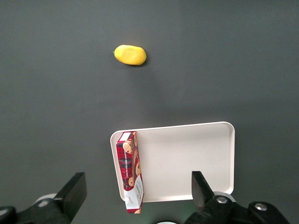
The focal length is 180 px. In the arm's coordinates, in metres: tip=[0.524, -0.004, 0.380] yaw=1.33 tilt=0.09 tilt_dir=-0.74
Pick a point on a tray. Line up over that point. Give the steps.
Tray: pixel (187, 159)
Going straight down, the gripper lands at: (151, 100)
Offset right in the picture ≈ 0.111 m
Offset up in the picture ≈ -0.190 m
Picture right, in the arm's axes = (cos(yaw), sin(yaw)) = (cos(1.33), sin(1.33)) = (0.238, 0.971)
Picture up, in the arm's axes = (-sin(yaw), cos(yaw)) = (-0.971, 0.238)
Move = offset right * picture right + offset up * picture up = 0.111 * (0.238, 0.971) + (-0.190) * (-0.971, 0.238) = (0.211, 0.063) m
Target = tip + move = (0.524, -0.004) + (0.211, 0.063) = (0.735, 0.059) m
Length of the move = sqrt(0.211^2 + 0.063^2) = 0.220 m
Lined up to begin with (within 0.02 m)? 0.220 >= 0.02, so no
